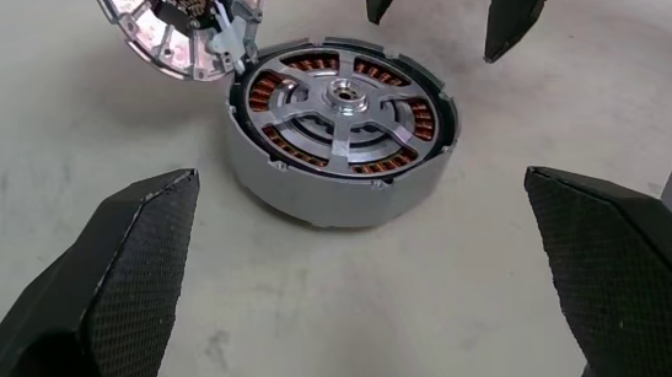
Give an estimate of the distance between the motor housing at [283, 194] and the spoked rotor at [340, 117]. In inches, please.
1.5 inches
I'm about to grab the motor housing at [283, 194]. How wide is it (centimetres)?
8.7 centimetres
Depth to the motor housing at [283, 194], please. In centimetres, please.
16.6 centimetres
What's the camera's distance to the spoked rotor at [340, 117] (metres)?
0.183 metres
